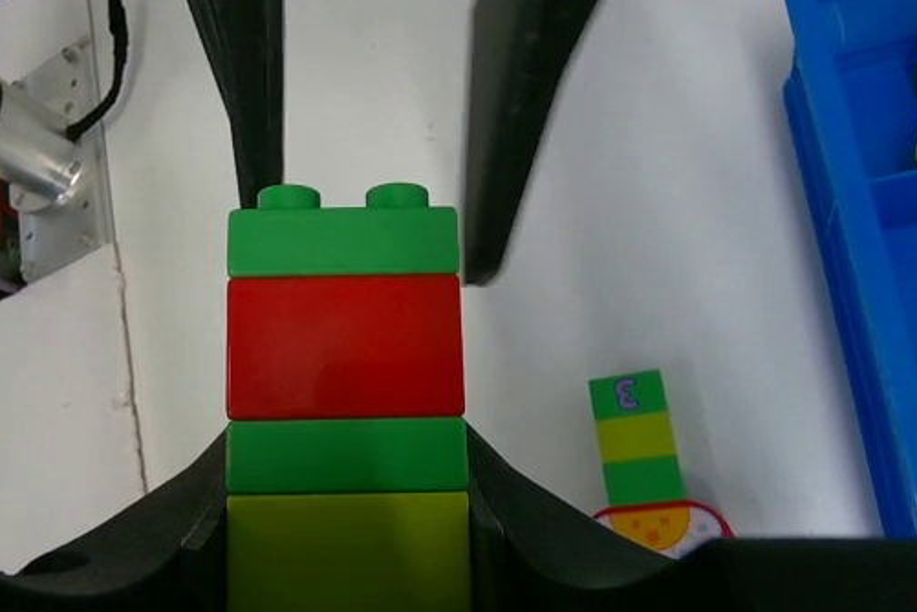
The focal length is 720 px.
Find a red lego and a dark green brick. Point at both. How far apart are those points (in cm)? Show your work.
Red lego: at (368, 345), depth ≈ 9.5 cm
Dark green brick: at (636, 389), depth ≈ 32.1 cm
Difference in the image plane ≈ 12.4 cm
Depth difference = 32.1 − 9.5 = 22.6 cm
Total distance = √(difference in the image plane² + depth difference²) = √(12.4² + 22.6²) = 25.8 cm
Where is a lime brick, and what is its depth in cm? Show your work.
Position in the image: (326, 568)
Edge pixels: (228, 572), (470, 567)
Size in the image = √((470 − 228)² + (572 − 567)²) = 242 px
True size ≈ 3.1 cm
Depth = focal length × true size / size in the image = 720 × 3.1 / 242 = 9.2 cm
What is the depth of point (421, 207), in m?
0.098
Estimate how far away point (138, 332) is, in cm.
50.1
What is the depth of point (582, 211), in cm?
38.2
